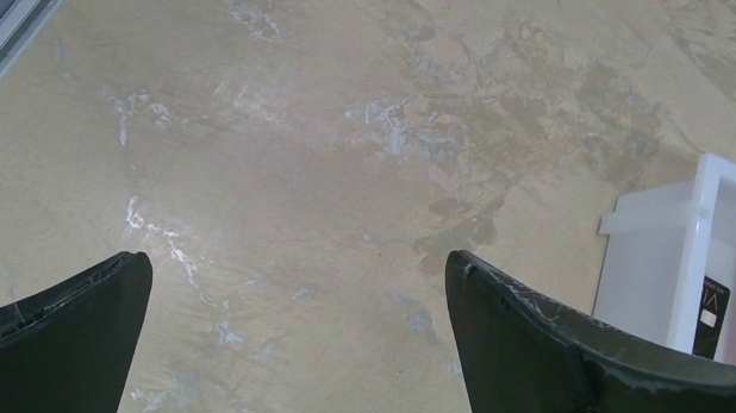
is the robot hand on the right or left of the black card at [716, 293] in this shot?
Left.
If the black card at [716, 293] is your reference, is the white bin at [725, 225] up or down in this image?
Up.
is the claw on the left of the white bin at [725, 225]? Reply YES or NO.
YES.
